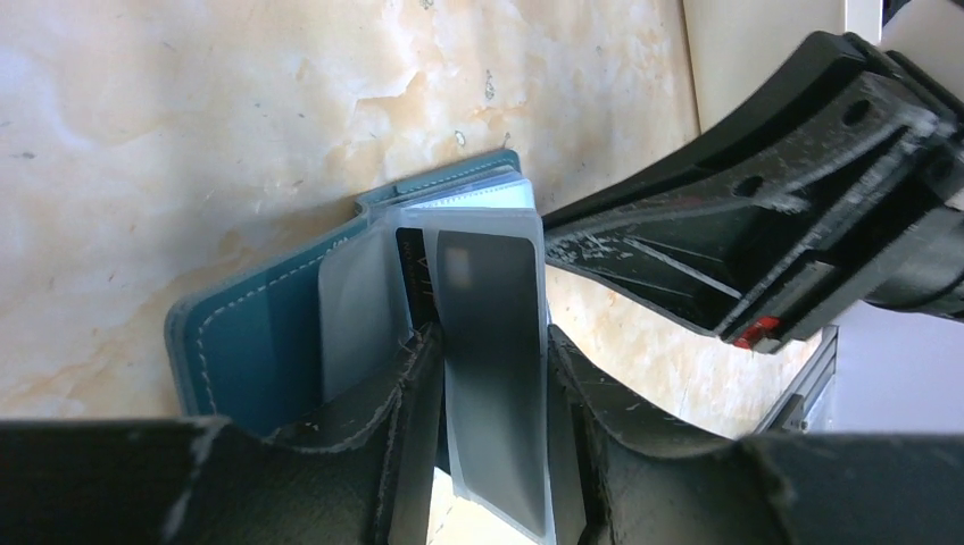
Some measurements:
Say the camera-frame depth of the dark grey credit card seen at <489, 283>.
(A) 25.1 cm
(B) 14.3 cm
(B)
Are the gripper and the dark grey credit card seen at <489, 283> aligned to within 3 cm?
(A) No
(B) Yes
(B)
